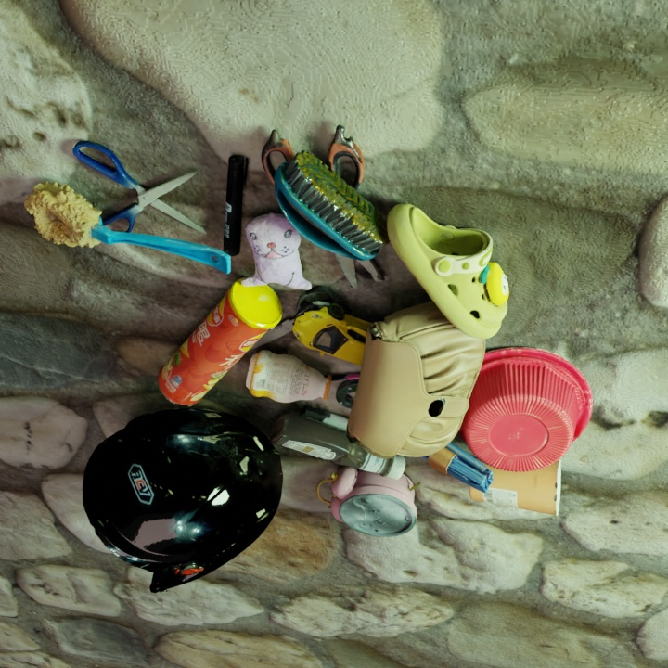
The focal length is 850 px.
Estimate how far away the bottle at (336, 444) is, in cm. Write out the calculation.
Opposite edges: (276, 423), (406, 461)
Physical size parallel to the image plane ≈ 19.3 cm
Size in the image = √((406 - 276)² + (461 - 423)²) = 135 px
Distance = focal length · physical size / size in the image = 850 · 19.3 / 135 = 121.5 cm
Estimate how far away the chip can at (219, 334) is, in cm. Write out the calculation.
Opposite edges: (163, 395), (271, 287)
Physical size parallel to the image plane ≈ 19.5 cm
Size in the image = √((271 - 163)² + (395 - 287)²) = 153 px
Distance = focal length · physical size / size in the image = 850 · 19.5 / 153 = 108.3 cm
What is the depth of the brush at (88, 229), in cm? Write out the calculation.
Opposite edges: (32, 190), (229, 273)
Physical size parallel to the image plane ≈ 24.3 cm
Size in the image = √((229 - 32)² + (273 - 190)²) = 214 px
Distance = focal length · physical size / size in the image = 850 · 24.3 / 214 = 96.5 cm
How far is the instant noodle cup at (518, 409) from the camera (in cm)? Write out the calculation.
Opposite edges: (465, 414), (591, 414)
Physical size parallel to the image plane ≈ 16.1 cm
Size in the image = 591 - 465 = 126 px
Distance = focal length · physical size / size in the image = 850 · 16.1 / 126 = 108.6 cm
